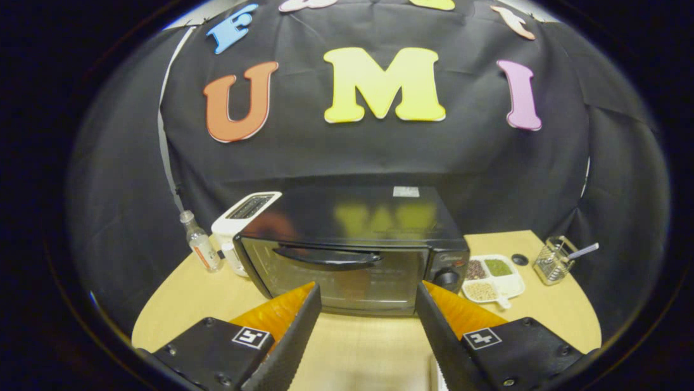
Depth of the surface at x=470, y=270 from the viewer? 36.3 centimetres
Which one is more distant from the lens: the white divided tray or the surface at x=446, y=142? the surface at x=446, y=142
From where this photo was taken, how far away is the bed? not in view
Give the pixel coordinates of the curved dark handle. x=327, y=255
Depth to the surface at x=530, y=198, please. 53.0 centimetres
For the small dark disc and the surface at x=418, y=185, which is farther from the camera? the surface at x=418, y=185
